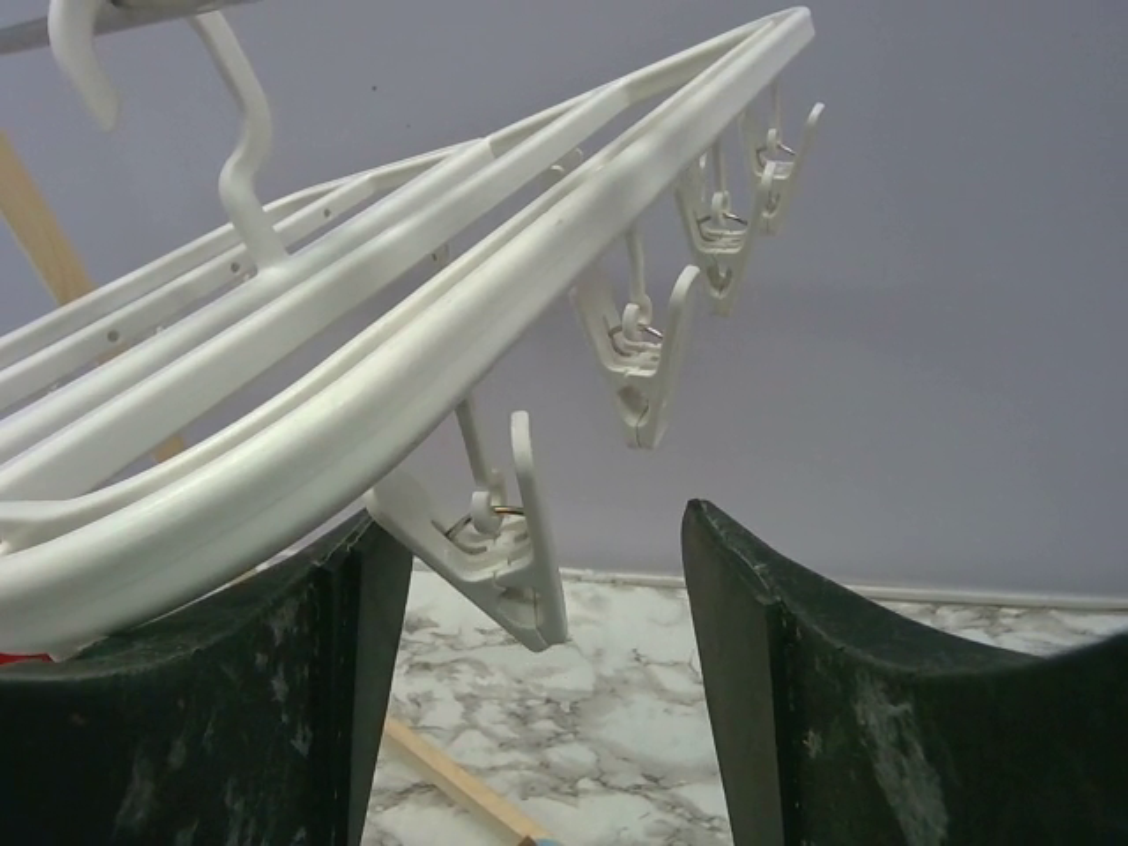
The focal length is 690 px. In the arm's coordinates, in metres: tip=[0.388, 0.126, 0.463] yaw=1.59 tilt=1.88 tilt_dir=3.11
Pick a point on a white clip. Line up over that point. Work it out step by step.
White clip: pixel (496, 554)
Going straight down, the gripper lands at: (542, 518)
Offset right in the image ≈ -0.008 m
Offset up in the image ≈ -0.015 m
Image right, in the arm's axes = (cos(yaw), sin(yaw)) = (cos(1.59), sin(1.59)) = (-0.019, 1.000)
Image up, in the arm's axes = (-sin(yaw), cos(yaw)) = (-1.000, -0.019)
Move = offset right × image right + offset up × image up = -0.008 × (-0.019, 1.000) + (-0.015) × (-1.000, -0.019) = (0.015, -0.008) m
New position = tip + move = (0.388, 0.126) + (0.015, -0.008) = (0.403, 0.118) m
Length of the move = √(0.015² + (-0.008)²) = 0.017 m
Lined up before moving (within 0.02 m)? 0.017 < 0.02, so yes
